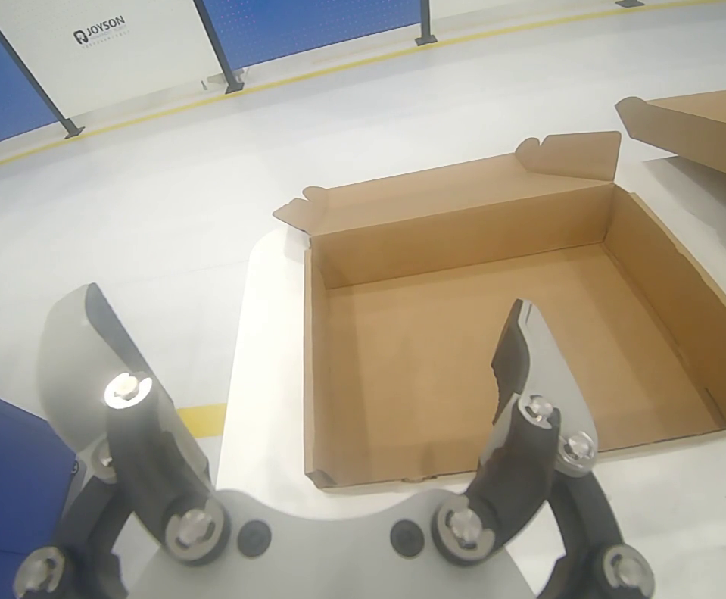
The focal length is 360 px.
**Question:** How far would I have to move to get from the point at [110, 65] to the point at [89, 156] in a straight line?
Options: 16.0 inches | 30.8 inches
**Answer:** 30.8 inches

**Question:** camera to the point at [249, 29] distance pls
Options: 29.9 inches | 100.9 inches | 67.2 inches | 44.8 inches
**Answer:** 100.9 inches

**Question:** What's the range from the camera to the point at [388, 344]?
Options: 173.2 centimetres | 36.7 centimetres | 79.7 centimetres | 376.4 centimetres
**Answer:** 36.7 centimetres

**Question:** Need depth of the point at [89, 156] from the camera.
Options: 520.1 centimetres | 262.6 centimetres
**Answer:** 262.6 centimetres

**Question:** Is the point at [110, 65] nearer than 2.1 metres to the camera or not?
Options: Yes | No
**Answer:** No

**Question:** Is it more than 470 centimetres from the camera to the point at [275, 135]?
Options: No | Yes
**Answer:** No

